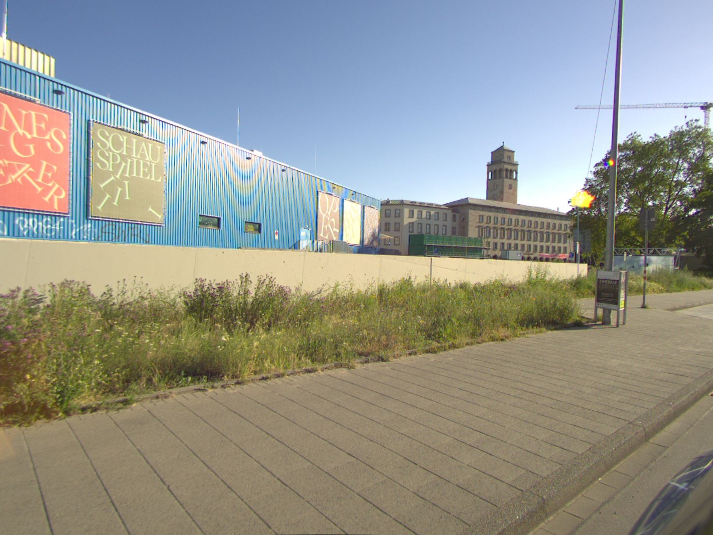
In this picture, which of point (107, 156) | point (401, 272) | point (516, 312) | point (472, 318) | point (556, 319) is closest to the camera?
point (472, 318)

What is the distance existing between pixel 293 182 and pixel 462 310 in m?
27.8

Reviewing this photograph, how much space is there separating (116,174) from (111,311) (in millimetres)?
17301

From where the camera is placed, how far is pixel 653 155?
6767 centimetres

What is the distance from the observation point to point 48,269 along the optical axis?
21.9 feet

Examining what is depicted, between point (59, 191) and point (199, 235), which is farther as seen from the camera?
point (199, 235)

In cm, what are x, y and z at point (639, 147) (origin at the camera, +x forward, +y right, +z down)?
(7204, 4400, -1807)

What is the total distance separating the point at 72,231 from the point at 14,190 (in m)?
2.83

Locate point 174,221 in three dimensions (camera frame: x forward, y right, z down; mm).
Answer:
(24276, -10305, -2498)

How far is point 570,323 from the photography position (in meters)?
10.3

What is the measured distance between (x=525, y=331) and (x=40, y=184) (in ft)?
62.8

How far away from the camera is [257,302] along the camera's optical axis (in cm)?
707

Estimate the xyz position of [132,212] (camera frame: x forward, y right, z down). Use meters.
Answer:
(21.67, -11.38, -2.66)

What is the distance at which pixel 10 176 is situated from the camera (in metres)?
16.5

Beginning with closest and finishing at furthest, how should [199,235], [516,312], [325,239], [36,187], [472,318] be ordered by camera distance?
[472,318] → [516,312] → [36,187] → [199,235] → [325,239]

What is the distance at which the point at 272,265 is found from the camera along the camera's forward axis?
382 inches

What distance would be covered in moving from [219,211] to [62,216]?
33.0 ft

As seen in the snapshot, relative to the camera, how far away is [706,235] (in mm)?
60731

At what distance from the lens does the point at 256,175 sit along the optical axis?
3110 cm

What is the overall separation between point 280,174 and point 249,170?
13.0 feet

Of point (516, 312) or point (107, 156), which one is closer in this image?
point (516, 312)

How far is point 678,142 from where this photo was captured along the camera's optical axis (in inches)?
2652
